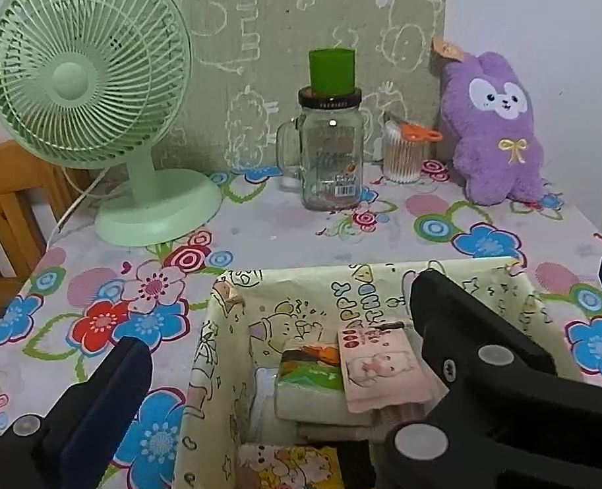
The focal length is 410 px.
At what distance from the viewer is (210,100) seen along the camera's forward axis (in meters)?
0.55

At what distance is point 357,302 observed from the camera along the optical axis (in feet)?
0.83

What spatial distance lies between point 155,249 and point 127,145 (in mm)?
127

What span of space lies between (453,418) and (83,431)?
0.251 feet

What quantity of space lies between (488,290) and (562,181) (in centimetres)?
56.0

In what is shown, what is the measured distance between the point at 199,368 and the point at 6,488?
0.14 m

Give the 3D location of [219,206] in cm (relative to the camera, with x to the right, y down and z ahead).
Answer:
(-10.5, -4.9, 51.8)

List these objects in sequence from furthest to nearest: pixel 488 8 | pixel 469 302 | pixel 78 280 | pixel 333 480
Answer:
pixel 488 8
pixel 78 280
pixel 333 480
pixel 469 302

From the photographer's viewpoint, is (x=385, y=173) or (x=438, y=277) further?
(x=385, y=173)

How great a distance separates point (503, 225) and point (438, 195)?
10.0 centimetres

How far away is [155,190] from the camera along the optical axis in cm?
48.9

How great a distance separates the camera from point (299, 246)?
1.444ft

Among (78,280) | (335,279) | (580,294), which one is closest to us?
(335,279)

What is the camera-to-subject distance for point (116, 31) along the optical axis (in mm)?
285

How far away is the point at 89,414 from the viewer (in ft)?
0.26

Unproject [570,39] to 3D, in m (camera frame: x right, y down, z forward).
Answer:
(0.443, -0.332, 0.495)

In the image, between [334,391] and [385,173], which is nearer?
[334,391]

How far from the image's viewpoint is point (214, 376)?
0.20m

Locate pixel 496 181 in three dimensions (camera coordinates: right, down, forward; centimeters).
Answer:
(24.7, -7.8, 46.7)

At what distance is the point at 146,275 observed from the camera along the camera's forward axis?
407 mm

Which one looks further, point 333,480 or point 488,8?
point 488,8

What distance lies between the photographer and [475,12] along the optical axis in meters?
0.48

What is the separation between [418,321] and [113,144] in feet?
1.14
